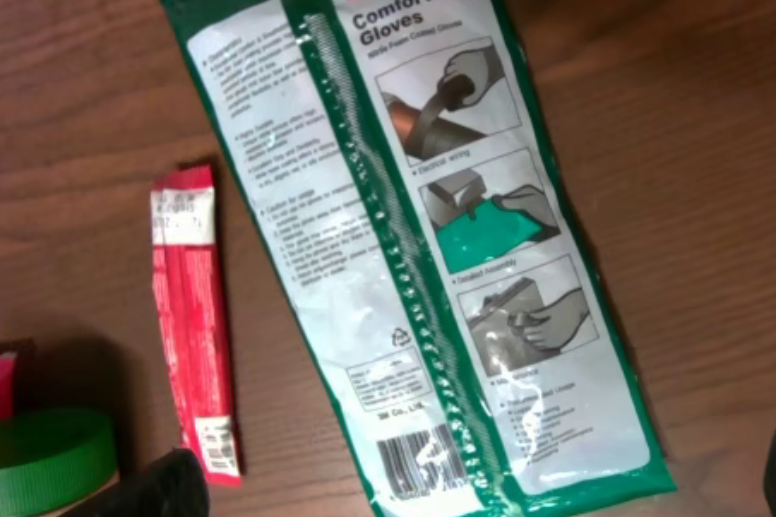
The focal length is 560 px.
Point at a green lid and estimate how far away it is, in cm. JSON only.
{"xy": [14, 468], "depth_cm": 22.3}
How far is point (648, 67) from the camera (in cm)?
23.1
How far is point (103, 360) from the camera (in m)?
0.276
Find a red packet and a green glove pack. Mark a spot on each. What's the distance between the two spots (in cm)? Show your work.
Red packet: at (180, 199), depth: about 24.6 cm
Green glove pack: at (360, 74), depth: about 22.4 cm
Gap across the image: about 9.7 cm
Depth gap = 24.6 - 22.4 = 2.2 cm
Total distance = sqrt(gap across the image^2 + depth gap^2) = sqrt(9.7^2 + 2.2^2) = 9.9 cm
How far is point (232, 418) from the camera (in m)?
0.274
